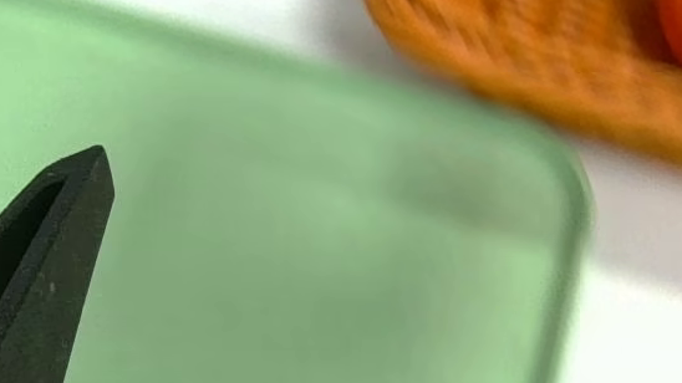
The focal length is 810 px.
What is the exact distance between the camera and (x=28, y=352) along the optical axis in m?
0.09

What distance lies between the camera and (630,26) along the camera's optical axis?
30.2 centimetres

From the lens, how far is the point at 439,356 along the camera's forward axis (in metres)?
0.26

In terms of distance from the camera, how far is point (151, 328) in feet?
0.87

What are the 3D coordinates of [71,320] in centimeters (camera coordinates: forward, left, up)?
(10.2, 3.4, -1.6)

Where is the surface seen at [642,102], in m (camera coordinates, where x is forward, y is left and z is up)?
(0.202, -0.076, 0.022)

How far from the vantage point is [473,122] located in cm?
28.9

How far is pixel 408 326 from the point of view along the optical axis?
265mm

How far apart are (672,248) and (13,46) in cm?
25.1

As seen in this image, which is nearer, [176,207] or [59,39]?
[176,207]

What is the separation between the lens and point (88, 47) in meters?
0.30

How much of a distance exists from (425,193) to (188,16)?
0.12m

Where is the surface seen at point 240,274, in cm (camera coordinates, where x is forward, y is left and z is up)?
(27.2, 3.4, -2.8)

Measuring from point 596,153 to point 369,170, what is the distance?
0.08 m

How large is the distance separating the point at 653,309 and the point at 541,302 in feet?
0.13

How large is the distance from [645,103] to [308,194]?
122 millimetres

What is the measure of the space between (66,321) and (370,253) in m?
0.18

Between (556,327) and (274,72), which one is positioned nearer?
(556,327)

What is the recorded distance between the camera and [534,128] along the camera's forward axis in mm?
283

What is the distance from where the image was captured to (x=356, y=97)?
296mm
